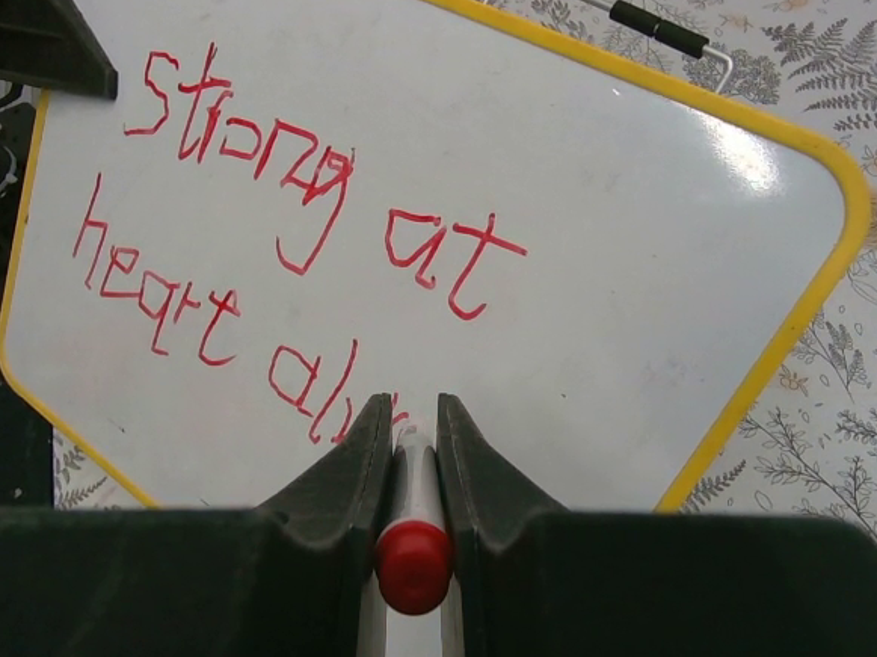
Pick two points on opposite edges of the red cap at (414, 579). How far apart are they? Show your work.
Physical size ~ 1.2 cm
Endpoints: (414, 521), (414, 615)
Size in pixels = 615 - 521 = 94 px
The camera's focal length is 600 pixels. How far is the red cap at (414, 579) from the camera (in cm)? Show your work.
Distance = focal length * physical size / size in pixels = 600 * 1.2 / 94 = 7.7 cm
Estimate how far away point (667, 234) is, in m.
0.188
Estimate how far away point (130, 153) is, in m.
0.282
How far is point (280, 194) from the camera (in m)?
0.249
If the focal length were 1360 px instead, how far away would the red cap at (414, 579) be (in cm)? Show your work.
Distance = focal length * physical size / size in pixels = 1360 * 1.2 / 94 = 17.4 cm
